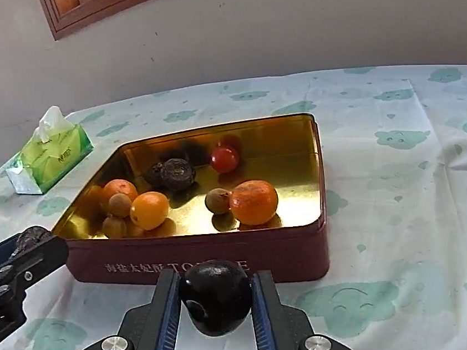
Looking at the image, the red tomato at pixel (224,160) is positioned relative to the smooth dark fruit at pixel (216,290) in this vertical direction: up.
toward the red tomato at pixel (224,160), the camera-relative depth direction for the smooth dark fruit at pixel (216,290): farther
